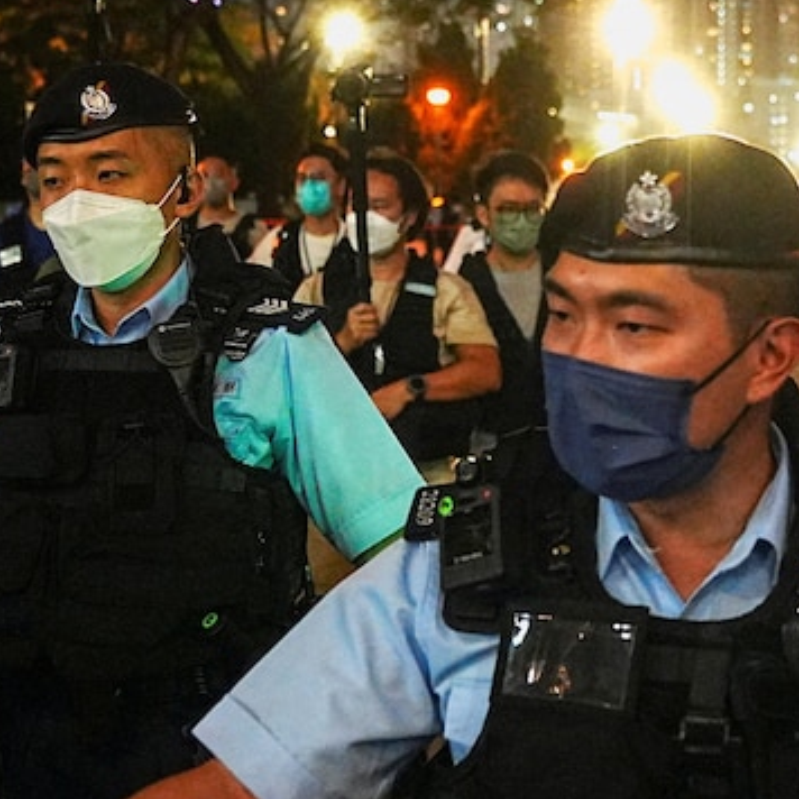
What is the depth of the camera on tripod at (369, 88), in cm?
654.7
